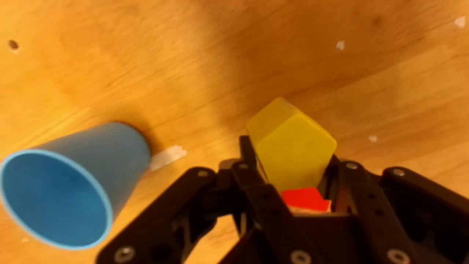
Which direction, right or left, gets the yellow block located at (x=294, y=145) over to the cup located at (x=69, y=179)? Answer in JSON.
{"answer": "left"}
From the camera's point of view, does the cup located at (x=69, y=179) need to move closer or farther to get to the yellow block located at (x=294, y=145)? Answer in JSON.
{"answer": "closer"}
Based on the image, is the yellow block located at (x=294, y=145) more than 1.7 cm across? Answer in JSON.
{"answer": true}
